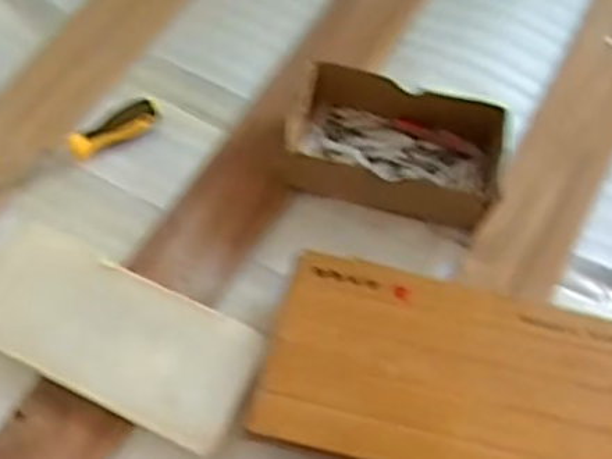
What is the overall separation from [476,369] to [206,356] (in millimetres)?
203

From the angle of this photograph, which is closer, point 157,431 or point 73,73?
point 157,431

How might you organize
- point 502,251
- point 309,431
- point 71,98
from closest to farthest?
point 309,431
point 502,251
point 71,98

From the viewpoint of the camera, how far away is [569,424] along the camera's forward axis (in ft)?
1.837

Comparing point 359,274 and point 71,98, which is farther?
point 71,98

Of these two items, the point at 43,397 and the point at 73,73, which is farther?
the point at 73,73

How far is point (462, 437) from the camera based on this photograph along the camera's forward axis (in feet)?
1.862

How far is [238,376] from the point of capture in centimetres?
58.4

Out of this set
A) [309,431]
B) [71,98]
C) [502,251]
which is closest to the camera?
[309,431]

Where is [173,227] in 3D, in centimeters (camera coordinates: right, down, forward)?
(-11.1, -0.2, 65.9)

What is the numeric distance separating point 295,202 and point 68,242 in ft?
0.624

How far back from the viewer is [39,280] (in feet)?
2.073

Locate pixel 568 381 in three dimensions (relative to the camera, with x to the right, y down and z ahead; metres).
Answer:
(0.193, 0.112, 0.565)

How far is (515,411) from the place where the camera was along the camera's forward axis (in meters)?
0.570

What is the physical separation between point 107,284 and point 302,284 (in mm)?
158

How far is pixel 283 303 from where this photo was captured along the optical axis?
60.0cm

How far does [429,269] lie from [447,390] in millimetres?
117

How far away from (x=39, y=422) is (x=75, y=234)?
6.07 inches

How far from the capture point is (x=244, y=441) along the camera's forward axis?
0.572 m

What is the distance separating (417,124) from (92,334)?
32.8cm

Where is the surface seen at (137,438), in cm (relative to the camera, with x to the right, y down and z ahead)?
(-12.4, 15.4, 58.1)

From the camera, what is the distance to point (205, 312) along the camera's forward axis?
2.020 ft

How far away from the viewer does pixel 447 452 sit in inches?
22.20
